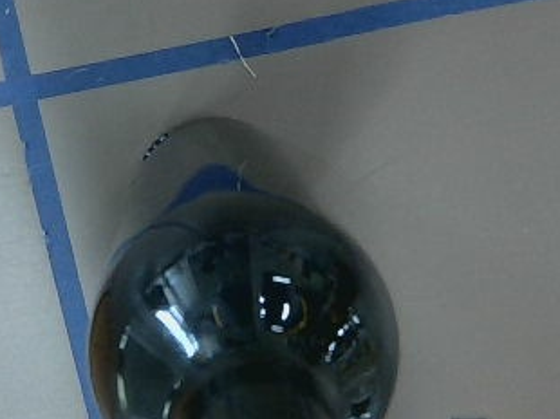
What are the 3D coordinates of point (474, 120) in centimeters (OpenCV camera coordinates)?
(7.9, -3.7, 34.8)

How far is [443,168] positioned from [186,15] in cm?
12.3

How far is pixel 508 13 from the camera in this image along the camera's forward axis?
339 millimetres

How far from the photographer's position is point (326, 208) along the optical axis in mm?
350

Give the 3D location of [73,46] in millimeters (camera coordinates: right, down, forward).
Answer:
(-81, -64, 319)

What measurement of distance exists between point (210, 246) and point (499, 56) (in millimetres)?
204

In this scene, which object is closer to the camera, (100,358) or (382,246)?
(100,358)

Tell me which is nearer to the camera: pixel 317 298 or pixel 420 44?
pixel 317 298

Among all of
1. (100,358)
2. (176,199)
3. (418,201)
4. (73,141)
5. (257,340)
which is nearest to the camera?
(257,340)

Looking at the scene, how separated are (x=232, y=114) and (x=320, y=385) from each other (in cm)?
18.7

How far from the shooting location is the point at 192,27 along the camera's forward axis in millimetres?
324

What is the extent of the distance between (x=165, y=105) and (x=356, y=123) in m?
0.078

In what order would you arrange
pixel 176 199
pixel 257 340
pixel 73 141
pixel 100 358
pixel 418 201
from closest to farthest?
pixel 257 340 → pixel 100 358 → pixel 176 199 → pixel 73 141 → pixel 418 201

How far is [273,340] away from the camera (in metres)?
0.169

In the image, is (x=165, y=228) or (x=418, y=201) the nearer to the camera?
(x=165, y=228)

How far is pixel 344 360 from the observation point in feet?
0.589

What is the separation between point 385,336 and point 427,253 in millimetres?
171

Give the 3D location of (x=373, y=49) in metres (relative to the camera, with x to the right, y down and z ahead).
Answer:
(0.037, -0.064, 0.335)

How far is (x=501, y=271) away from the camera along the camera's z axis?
0.367 meters

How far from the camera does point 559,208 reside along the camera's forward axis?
363mm

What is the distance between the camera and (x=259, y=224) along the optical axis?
0.187 meters

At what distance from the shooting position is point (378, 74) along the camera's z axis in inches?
13.32

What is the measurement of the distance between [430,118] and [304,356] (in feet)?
0.648
